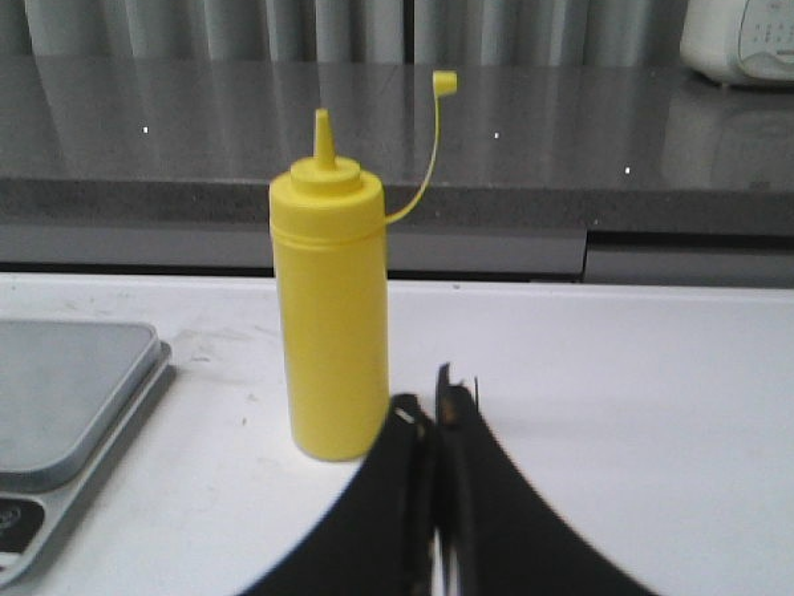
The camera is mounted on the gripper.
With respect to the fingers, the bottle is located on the left.
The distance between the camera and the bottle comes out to 0.357 meters.
